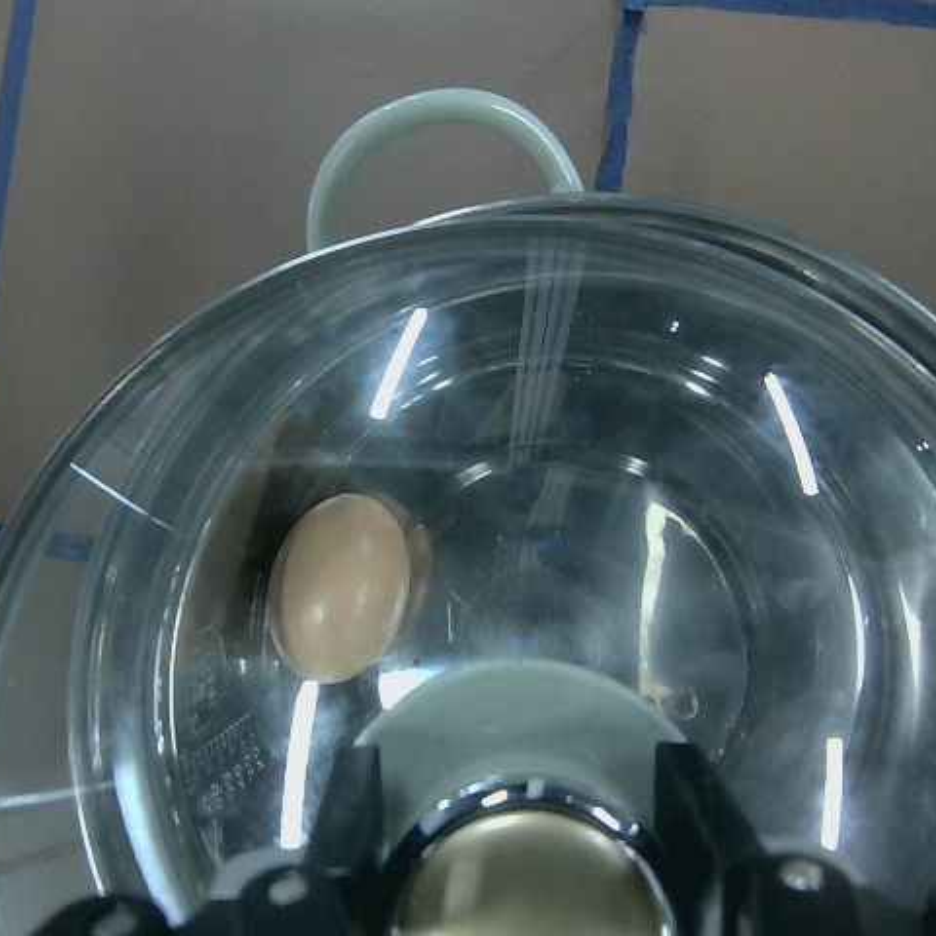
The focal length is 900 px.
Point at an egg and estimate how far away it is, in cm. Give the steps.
Pixel: (342, 587)
Endpoints: (289, 668), (394, 504)
Apparent size = √((394 - 289)² + (668 - 504)²) = 195 px
Physical size ≈ 5.7 cm
Distance = focal length · physical size / apparent size = 900 · 5.7 / 195 = 26.3 cm
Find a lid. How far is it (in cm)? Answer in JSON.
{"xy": [697, 587], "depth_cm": 28.2}
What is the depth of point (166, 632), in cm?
22.5
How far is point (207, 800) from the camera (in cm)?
24.2
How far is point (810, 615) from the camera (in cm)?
26.5
